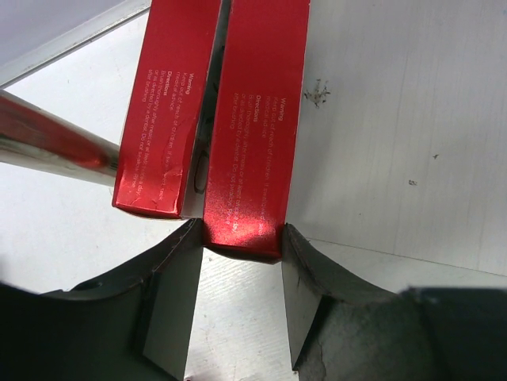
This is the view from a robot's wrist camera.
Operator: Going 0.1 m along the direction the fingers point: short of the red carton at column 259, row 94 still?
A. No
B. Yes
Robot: A.
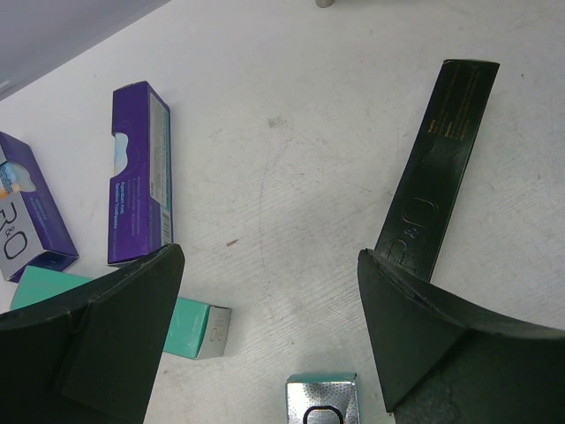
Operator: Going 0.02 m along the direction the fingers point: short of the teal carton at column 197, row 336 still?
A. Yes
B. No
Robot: B.
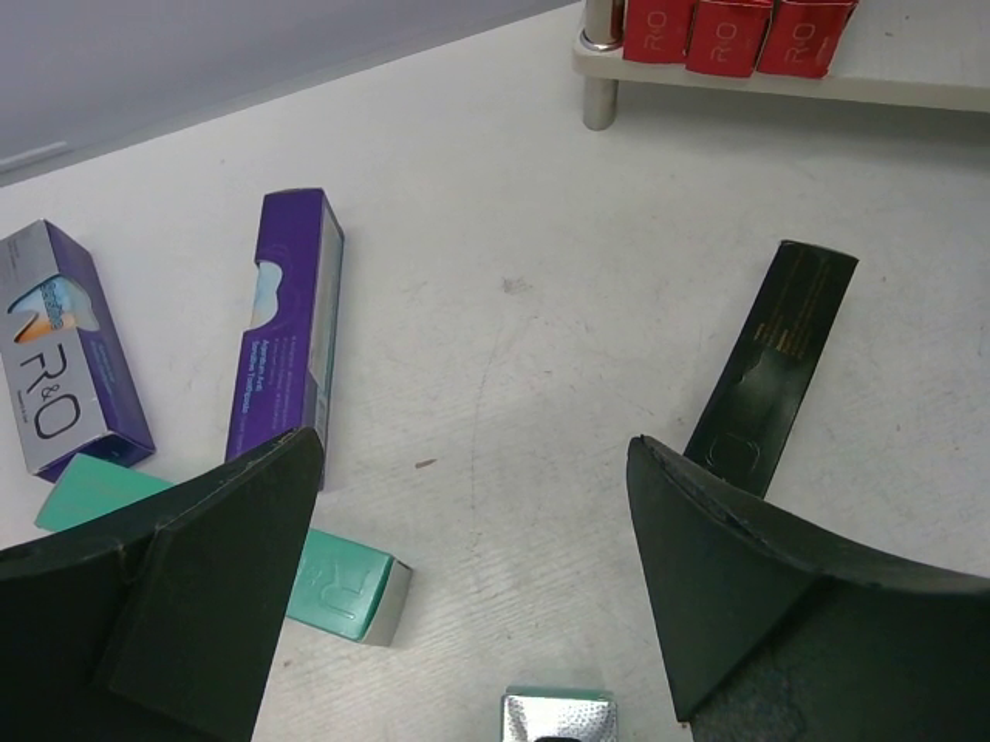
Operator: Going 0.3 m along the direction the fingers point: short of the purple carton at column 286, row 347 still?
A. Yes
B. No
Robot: B.
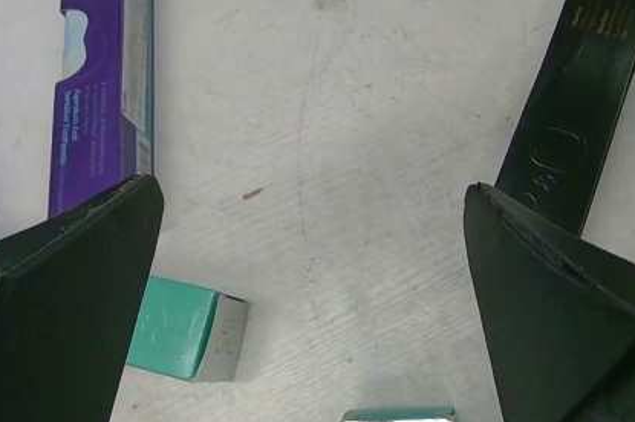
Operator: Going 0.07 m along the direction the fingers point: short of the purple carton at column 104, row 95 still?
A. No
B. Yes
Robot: B.
